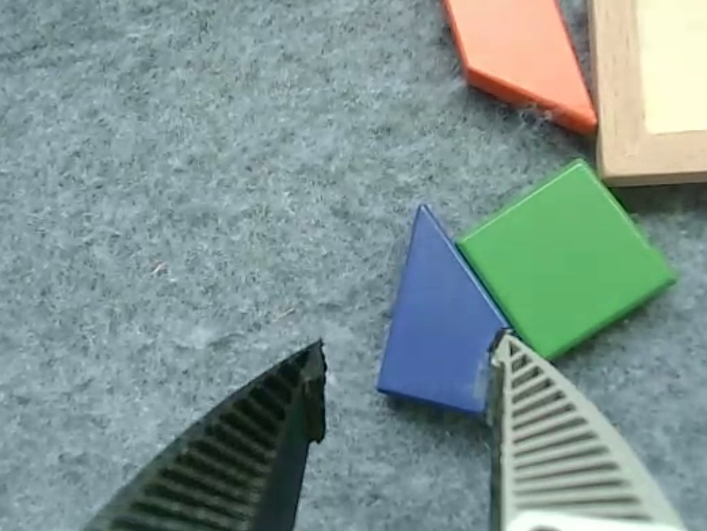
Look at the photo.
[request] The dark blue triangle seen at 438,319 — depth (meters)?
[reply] 0.141 metres
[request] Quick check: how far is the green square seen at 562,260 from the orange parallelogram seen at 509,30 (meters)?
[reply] 0.058 metres
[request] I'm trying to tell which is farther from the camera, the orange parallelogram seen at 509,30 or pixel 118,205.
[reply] Pixel 118,205
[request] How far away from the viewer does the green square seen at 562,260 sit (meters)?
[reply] 0.137 metres
